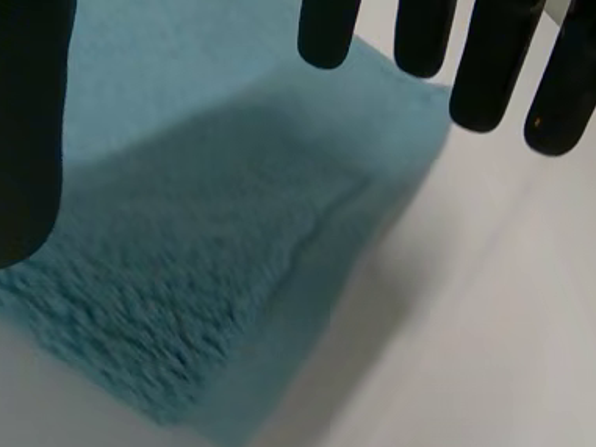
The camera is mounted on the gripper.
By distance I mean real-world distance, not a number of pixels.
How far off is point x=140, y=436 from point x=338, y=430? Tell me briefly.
Straight line: 2.3 inches.
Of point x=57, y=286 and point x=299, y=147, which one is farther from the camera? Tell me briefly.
That would be point x=299, y=147.
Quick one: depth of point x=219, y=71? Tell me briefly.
It's roughly 9.2 inches from the lens.
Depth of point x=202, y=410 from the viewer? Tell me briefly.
It's 6.2 inches away.
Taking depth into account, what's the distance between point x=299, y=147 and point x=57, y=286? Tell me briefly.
That's roughly 4.4 inches.
